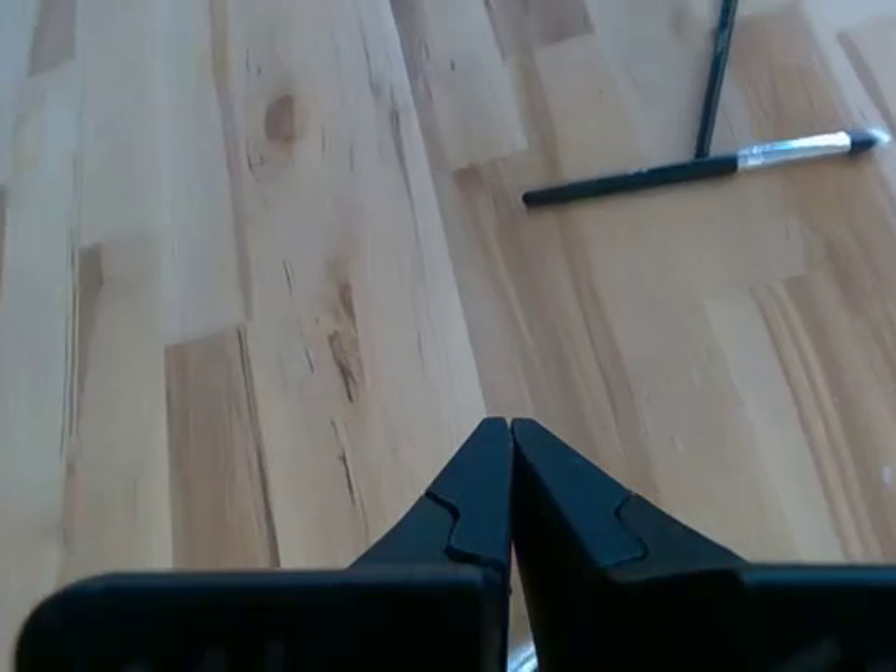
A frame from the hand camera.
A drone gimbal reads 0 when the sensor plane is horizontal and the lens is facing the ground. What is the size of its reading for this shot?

23 deg

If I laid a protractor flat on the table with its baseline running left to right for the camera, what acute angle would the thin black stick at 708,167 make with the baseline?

4 deg

